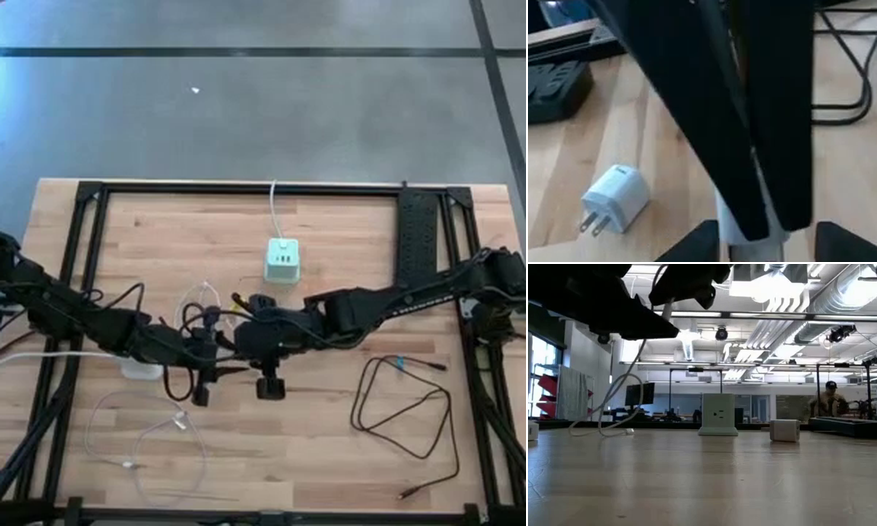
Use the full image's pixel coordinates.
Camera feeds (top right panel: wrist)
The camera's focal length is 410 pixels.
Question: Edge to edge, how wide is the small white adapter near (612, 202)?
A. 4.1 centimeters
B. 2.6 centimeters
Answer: A

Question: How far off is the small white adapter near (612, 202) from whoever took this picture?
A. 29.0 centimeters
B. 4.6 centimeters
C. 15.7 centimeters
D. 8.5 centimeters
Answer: A

